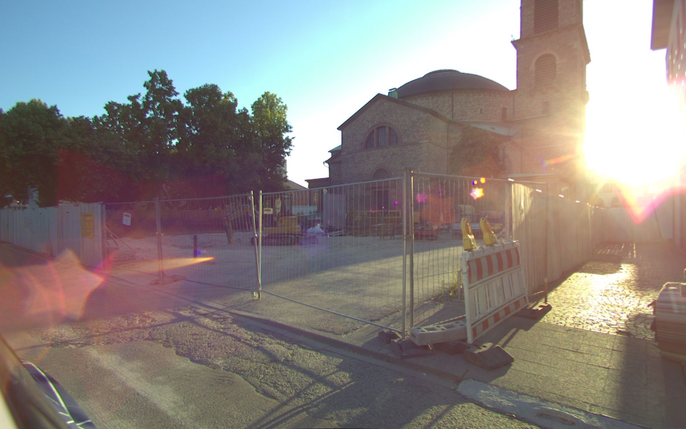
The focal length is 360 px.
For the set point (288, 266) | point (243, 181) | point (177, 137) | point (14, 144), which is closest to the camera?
point (288, 266)

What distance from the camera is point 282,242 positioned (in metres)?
18.2

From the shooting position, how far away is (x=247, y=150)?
5213 centimetres

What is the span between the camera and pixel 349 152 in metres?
59.1

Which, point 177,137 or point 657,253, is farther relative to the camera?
point 177,137

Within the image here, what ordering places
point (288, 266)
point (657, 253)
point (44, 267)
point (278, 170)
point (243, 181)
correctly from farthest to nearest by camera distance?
point (278, 170)
point (243, 181)
point (657, 253)
point (44, 267)
point (288, 266)

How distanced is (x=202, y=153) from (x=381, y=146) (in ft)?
88.5

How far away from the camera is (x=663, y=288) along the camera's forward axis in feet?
23.1

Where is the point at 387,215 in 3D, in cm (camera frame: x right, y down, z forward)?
(629, 26, 4503)

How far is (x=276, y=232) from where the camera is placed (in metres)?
18.3

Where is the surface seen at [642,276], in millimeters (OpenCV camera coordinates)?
(7275, 1465, 8510)

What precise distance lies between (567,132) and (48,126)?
62114mm

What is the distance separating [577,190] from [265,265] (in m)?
56.8

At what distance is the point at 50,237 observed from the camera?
14.8m

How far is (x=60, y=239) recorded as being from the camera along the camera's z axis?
1367cm

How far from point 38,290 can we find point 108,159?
22.2 m

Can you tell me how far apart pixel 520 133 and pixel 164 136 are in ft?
166

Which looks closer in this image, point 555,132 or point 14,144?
point 14,144

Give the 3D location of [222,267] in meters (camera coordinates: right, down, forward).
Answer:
(-3.35, 1.53, 10.39)

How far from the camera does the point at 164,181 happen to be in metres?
39.4

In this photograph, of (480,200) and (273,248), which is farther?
(480,200)

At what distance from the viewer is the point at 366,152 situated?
56.8 m

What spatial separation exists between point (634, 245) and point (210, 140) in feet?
120
